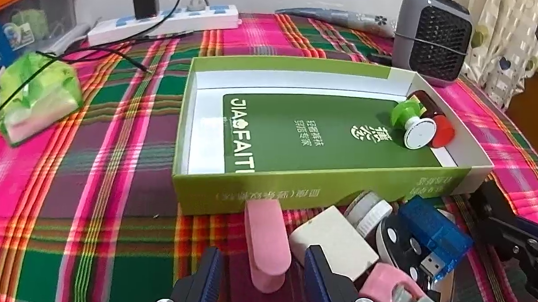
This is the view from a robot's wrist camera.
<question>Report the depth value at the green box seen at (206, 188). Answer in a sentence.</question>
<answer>In this image, the depth of the green box seen at (206, 188) is roughly 140 mm.</answer>
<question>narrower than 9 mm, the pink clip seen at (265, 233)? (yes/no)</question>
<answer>no</answer>
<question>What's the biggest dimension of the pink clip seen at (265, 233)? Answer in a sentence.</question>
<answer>Measured along its longest side, the pink clip seen at (265, 233) is about 48 mm.</answer>
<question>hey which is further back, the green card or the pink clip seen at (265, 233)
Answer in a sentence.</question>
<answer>Of the green card and the pink clip seen at (265, 233), the one farther from the camera is the green card.</answer>
